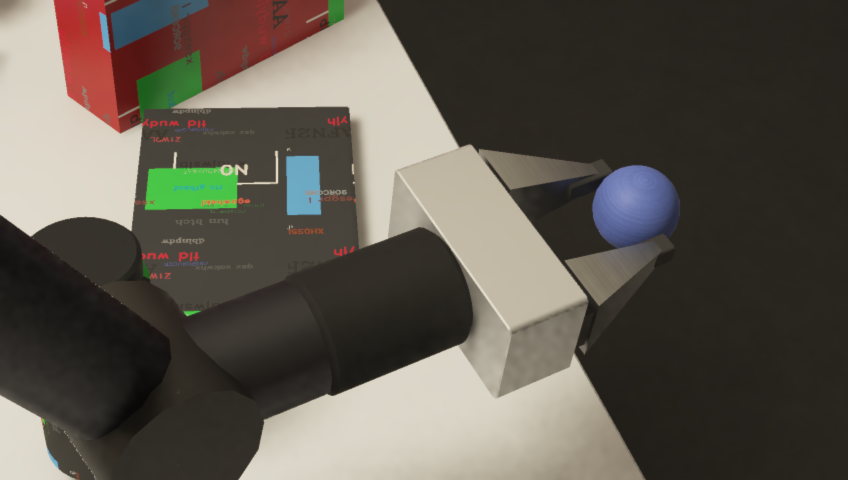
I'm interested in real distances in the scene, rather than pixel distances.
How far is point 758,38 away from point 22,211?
197.4 centimetres

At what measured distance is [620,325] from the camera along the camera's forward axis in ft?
6.843

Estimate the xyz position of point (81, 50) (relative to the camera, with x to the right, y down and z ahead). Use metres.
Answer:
(-0.224, -0.124, 0.960)

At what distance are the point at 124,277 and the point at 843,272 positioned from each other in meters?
1.696

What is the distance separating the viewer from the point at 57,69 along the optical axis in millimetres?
1030

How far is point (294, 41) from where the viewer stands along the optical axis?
3.484 feet

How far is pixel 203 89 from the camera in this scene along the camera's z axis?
101.5cm

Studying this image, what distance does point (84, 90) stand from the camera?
3.227 feet

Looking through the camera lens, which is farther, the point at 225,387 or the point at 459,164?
the point at 459,164

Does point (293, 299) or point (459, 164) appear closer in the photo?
point (293, 299)

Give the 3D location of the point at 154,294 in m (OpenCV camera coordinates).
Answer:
(-0.108, 0.022, 0.589)

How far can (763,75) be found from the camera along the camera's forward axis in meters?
2.570

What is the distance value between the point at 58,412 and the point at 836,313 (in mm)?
1761

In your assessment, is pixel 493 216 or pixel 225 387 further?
pixel 493 216

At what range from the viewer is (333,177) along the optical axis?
92.9 centimetres

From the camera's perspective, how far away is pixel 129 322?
0.532 m

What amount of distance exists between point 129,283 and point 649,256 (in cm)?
22.5
